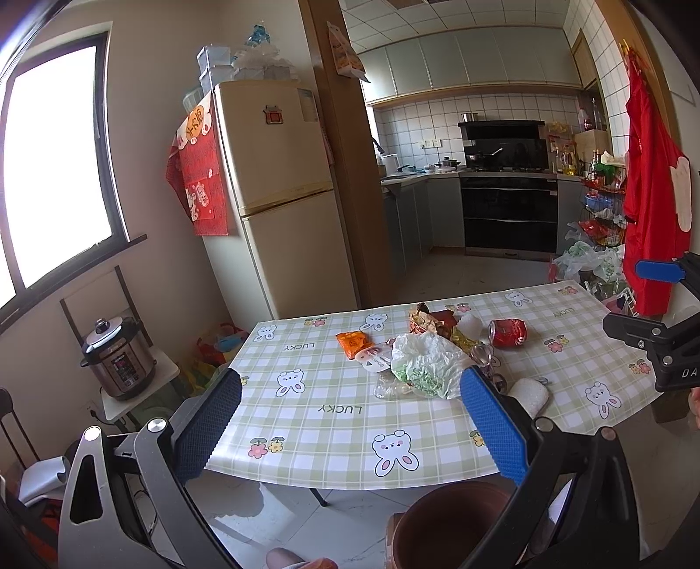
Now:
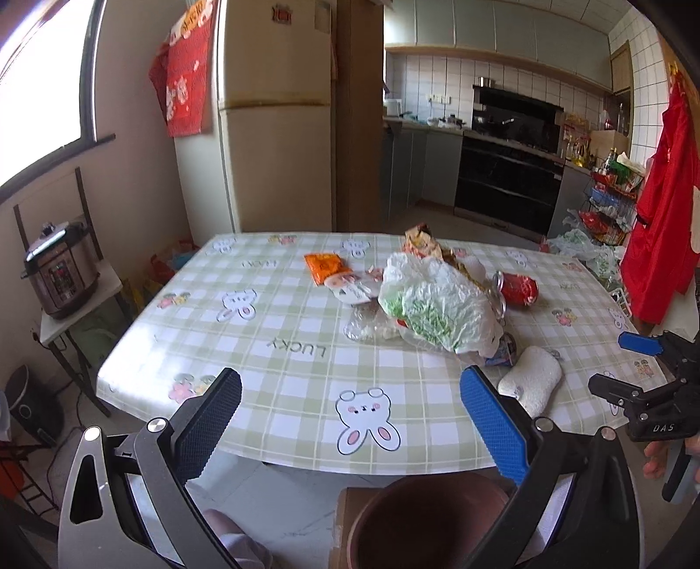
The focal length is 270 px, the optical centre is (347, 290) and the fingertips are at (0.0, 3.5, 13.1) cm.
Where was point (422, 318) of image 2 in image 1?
[420, 380]
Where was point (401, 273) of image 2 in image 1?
[402, 353]
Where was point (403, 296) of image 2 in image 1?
[406, 367]
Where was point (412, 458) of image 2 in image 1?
[427, 473]
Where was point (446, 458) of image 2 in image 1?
[453, 471]
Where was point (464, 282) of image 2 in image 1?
[450, 349]
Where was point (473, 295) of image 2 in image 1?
[455, 357]
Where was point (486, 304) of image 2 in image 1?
[467, 361]
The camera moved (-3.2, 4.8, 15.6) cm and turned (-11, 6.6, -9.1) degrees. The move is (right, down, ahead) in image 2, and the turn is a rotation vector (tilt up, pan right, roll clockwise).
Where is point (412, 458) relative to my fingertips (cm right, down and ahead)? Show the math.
In image 1: (427, 473)
Lens distortion: too large to triangulate
Depth by eye ≈ 26.3 cm
Right of the camera ≈ 7.5 cm
Down from the camera ≈ 19.4 cm
From the fingertips = (right, down, depth) − fingertips = (7.5, 19.4, 26.3) − (0.0, 3.5, 13.1) = (7.5, 15.9, 13.2) cm
Between the fingers? no
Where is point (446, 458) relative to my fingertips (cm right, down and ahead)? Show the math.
In image 1: (453, 471)
Lens distortion: noticeable, but triangulation still works here
With the camera's turn undone = (453, 471) rotated by (11, -6.6, 9.1) degrees = (388, 410)
Parallax in x = 388 − 446 = -58 px
Pixels from centre = 388 − 347 = 41 px
Depth = (focal length × move right − pixels from centre × move ahead) / parallax = (270 × (-3.2) − 41 × 15.6) / (-58) = (-864 − 639.6) / (-58) = -1503.6 / (-58) = 25.9 cm
Right of the camera ≈ 11.7 cm
Down from the camera ≈ 19.8 cm
From the fingertips = (right, down, depth) − fingertips = (11.7, 19.8, 25.9) − (0.0, 3.5, 13.1) = (11.7, 16.3, 12.8) cm
Between the fingers? no
